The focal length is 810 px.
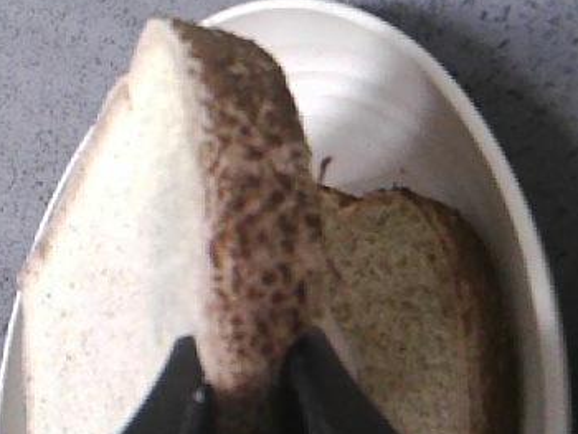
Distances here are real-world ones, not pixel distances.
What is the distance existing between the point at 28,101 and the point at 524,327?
0.875ft

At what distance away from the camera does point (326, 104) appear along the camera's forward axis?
0.208m

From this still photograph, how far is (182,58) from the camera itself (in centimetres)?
12.3

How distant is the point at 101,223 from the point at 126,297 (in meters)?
0.023

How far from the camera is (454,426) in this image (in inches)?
5.92

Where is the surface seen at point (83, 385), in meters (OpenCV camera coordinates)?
(-0.045, 0.036, 0.177)

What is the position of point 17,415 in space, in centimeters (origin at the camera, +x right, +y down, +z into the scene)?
(-8.8, 6.4, 26.3)

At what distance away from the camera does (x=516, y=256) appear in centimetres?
14.2

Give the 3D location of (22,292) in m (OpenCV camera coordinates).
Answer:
(-0.075, 0.021, 0.225)

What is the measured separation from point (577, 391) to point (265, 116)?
0.083 m

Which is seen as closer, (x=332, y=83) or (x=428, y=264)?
(x=428, y=264)

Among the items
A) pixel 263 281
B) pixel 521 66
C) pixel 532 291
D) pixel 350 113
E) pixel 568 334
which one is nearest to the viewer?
pixel 263 281

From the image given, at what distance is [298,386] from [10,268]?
0.851 feet

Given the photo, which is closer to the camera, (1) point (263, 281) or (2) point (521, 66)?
(1) point (263, 281)

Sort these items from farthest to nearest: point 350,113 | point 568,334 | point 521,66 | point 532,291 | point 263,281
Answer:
point 350,113 → point 521,66 → point 568,334 → point 532,291 → point 263,281

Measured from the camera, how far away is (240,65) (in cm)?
12.0

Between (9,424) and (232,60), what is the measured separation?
0.187 metres

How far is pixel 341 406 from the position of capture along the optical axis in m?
0.091

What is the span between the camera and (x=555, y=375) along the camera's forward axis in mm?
131

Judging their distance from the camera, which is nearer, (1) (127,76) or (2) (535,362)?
(2) (535,362)

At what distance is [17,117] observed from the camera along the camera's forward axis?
1.166 feet

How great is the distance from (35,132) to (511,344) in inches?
9.68

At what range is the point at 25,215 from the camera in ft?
1.077
